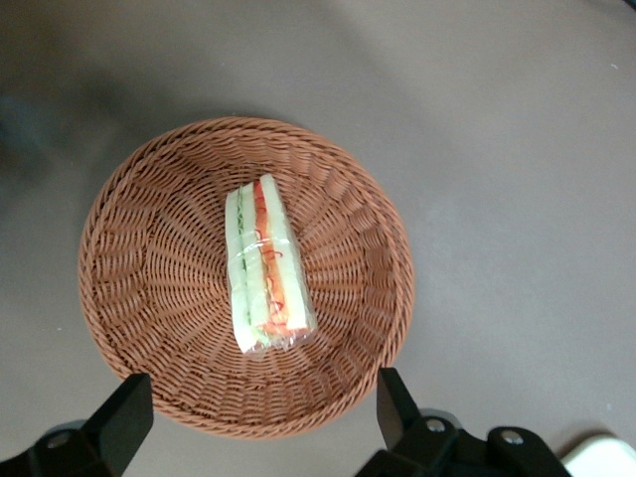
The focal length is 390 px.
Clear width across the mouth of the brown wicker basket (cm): 27 cm
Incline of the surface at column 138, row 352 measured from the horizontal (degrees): 55°
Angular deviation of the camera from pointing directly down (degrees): 11°
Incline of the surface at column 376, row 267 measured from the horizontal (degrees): 66°
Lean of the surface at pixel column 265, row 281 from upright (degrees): 43°
